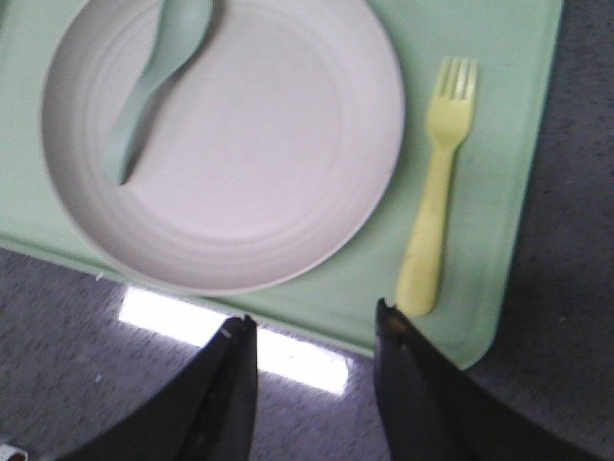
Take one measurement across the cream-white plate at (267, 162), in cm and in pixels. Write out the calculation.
True size ≈ 21.7 cm
Edge pixels: (44, 147), (399, 147)
Apparent size = 399 − 44 = 355 px
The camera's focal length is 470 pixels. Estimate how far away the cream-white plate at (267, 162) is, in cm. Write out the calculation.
Depth = focal length × true size / apparent size = 470 × 21.7 / 355 = 28.7 cm
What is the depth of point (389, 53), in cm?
27.9
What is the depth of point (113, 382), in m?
0.304
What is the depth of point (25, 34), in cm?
34.4
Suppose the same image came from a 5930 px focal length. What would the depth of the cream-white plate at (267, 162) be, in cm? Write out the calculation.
Depth = focal length × true size / apparent size = 5930 × 21.7 / 355 = 362.5 cm
